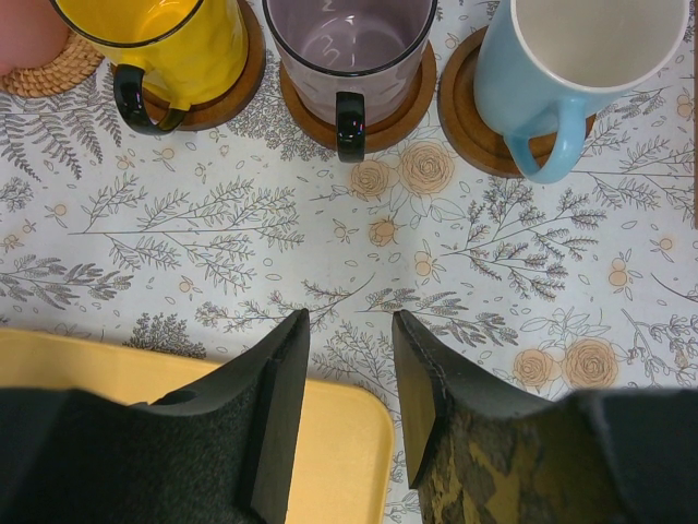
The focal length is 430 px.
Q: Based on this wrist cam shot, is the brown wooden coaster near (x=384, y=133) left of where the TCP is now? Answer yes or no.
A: no
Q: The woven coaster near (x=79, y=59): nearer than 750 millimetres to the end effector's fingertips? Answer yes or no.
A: yes
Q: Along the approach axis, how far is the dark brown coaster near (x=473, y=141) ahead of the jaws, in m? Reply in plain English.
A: In the pointing direction, the distance still to close between the jaws and the dark brown coaster near (x=473, y=141) is 0.175 metres.
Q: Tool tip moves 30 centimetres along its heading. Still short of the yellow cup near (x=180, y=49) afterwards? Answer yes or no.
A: no
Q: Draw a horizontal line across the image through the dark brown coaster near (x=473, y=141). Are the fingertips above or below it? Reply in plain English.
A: The fingertips appear below the dark brown coaster near (x=473, y=141) in the image.
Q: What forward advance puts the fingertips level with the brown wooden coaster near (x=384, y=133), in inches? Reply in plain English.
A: The fingertips would draw even with the brown wooden coaster near (x=384, y=133) after a forward move of 7.0 inches.
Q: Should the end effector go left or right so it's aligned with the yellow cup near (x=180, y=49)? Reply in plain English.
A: From the hand's current position, the yellow cup near (x=180, y=49) is to the left.
